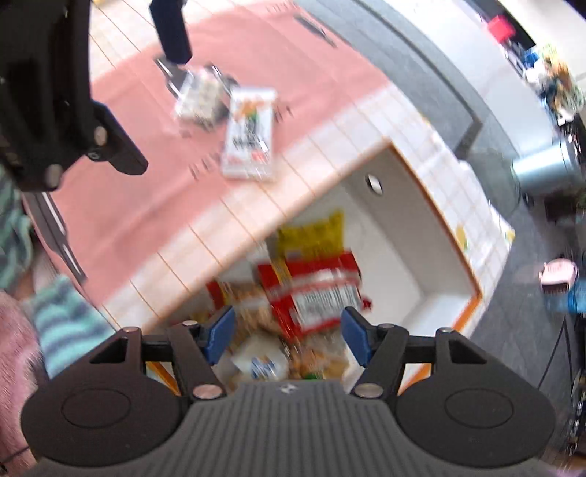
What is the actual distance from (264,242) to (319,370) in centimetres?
16.7

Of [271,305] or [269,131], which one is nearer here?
[271,305]

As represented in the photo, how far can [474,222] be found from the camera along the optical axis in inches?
16.27

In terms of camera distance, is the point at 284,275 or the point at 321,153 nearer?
the point at 284,275

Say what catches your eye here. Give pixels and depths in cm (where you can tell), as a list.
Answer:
- red packet (311, 294)
- yellow packet (311, 235): 33.1 cm

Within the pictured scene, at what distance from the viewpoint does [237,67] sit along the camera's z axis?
1.108 feet

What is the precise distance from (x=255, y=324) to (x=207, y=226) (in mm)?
126

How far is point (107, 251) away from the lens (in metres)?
0.278

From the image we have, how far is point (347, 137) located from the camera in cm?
36.6

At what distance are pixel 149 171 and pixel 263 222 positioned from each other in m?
0.158

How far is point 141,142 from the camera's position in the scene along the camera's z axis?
0.298m

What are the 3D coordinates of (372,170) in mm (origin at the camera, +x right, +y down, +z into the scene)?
(96, -89, 303)

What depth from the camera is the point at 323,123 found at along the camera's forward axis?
0.359 meters

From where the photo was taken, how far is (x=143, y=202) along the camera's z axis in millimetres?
294

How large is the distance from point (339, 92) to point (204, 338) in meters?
0.404

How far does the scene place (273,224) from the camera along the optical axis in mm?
329

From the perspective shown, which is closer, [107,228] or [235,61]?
[107,228]

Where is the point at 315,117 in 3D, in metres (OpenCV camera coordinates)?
(0.036, -0.182, 0.357)
